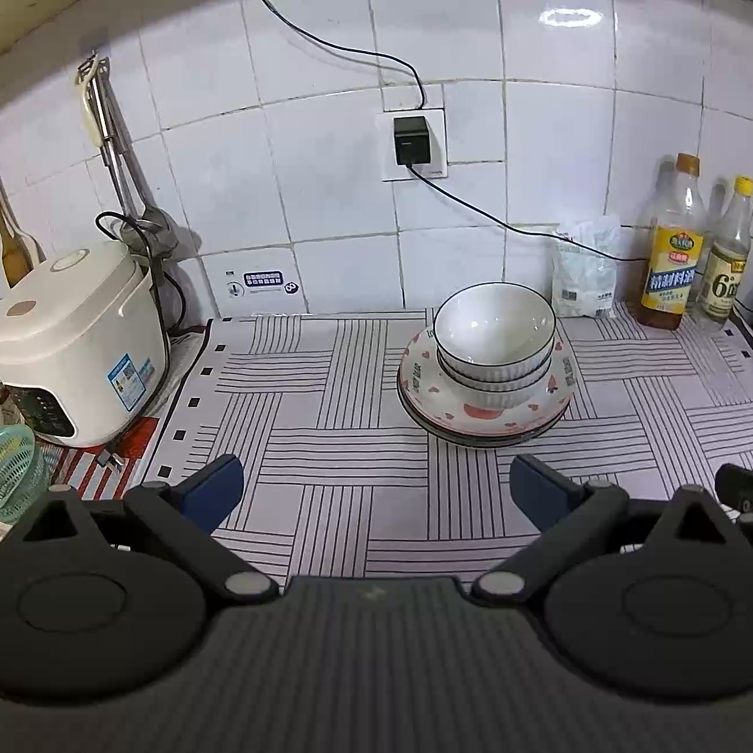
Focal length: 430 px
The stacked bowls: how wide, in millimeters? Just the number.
115
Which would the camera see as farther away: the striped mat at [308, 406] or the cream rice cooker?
striped mat
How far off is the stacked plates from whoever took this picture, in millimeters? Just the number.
445
